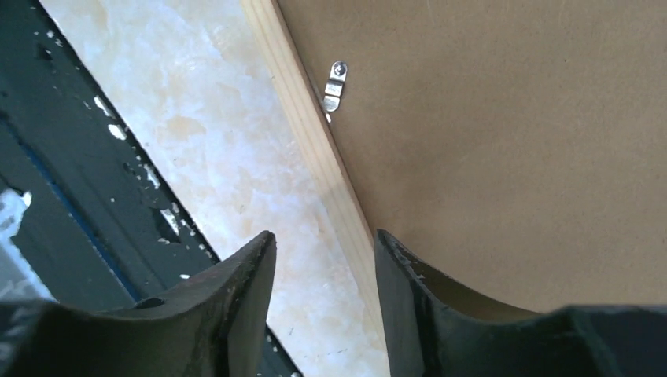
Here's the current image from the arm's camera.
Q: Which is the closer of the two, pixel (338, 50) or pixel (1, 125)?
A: Pixel (338, 50)
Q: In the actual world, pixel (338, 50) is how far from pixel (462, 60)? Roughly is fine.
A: Approx. 58 mm
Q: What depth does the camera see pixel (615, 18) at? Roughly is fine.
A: Approx. 144 mm
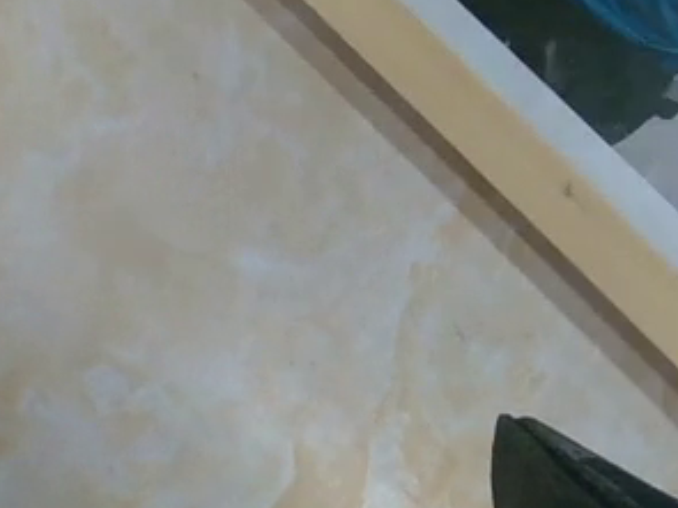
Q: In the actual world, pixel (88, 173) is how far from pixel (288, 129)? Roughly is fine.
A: Approx. 69 mm
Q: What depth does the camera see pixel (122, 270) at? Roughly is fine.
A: Approx. 327 mm
